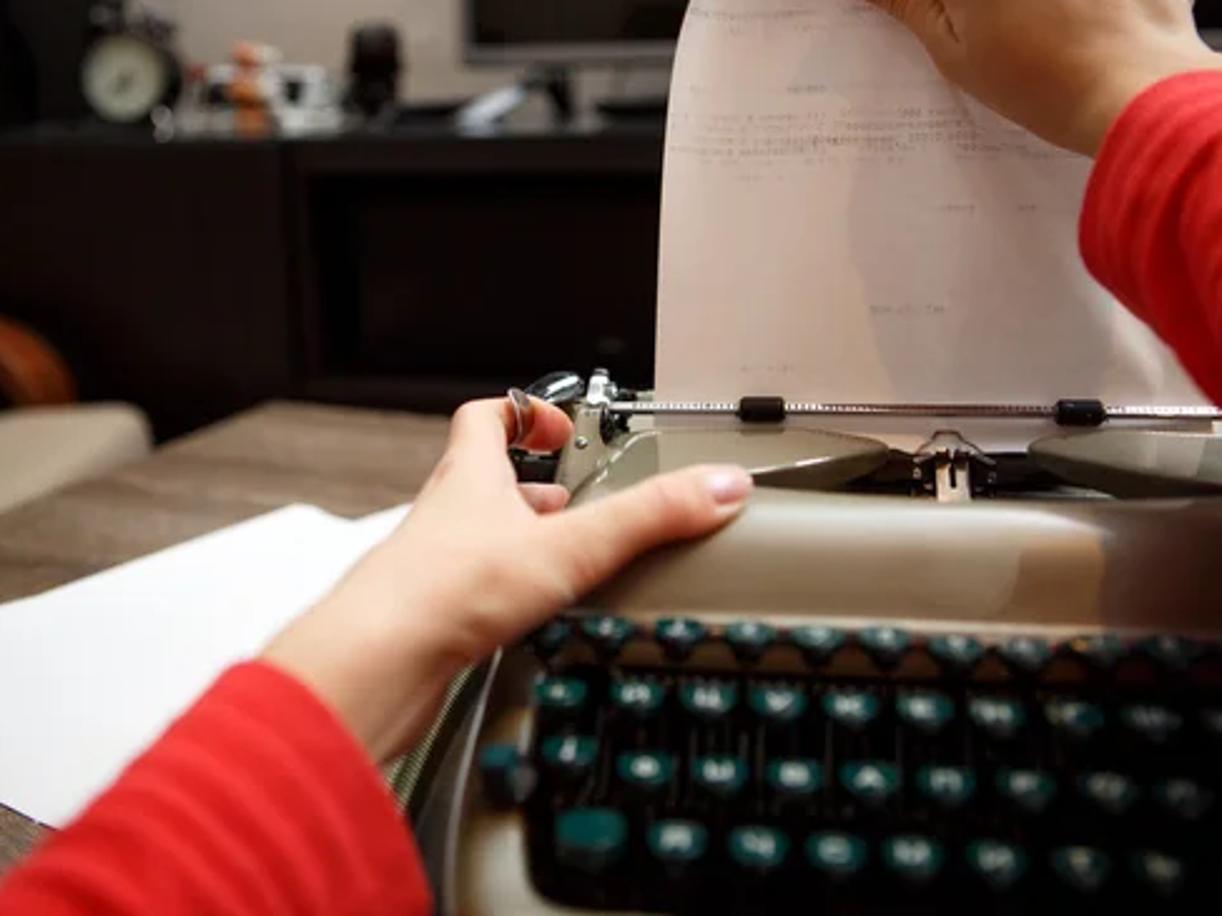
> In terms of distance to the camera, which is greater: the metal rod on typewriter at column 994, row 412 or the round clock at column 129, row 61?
round clock
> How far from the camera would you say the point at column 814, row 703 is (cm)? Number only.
55.5
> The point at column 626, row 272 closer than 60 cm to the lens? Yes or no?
no
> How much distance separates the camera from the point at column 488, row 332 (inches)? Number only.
60.2
